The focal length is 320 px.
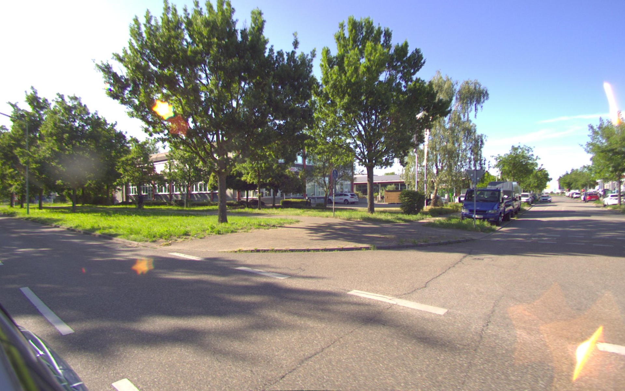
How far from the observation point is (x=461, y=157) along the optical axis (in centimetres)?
3065

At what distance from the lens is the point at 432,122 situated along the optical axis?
67.3ft

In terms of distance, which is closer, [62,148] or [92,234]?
[92,234]

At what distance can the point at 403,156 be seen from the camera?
22.5 meters

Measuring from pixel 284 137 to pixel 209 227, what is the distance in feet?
17.9

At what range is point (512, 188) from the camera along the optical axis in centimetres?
2480

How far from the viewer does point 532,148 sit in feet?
117

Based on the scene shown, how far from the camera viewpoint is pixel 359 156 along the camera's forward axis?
22241 millimetres

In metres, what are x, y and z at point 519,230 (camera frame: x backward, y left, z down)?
(-15.46, -10.06, 1.66)

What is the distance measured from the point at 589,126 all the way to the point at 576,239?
35.5 m

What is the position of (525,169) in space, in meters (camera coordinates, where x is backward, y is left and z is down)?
(-35.04, -23.55, -2.58)

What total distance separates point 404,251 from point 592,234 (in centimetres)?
892

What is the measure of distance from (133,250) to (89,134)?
79.5 ft

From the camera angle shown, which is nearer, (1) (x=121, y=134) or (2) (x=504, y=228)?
(2) (x=504, y=228)

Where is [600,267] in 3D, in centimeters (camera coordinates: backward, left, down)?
(-684, -617, 149)

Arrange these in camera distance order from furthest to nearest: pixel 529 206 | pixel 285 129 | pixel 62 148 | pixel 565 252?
pixel 529 206 > pixel 62 148 > pixel 285 129 > pixel 565 252

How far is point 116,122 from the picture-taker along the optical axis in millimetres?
52198

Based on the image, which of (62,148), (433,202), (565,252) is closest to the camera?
(565,252)

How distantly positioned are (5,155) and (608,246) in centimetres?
4615

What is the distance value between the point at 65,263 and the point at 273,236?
6.53 m

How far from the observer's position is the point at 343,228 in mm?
15158

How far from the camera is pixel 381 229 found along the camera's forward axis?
14823mm

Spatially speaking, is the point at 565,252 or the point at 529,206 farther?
the point at 529,206
